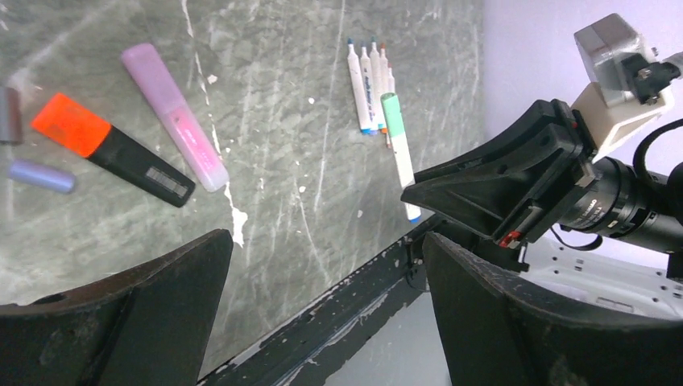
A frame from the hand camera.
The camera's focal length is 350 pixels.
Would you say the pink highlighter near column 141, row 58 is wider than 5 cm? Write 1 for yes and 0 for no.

0

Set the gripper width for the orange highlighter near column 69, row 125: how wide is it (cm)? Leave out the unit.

2.5

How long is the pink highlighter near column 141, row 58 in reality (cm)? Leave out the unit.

11.6

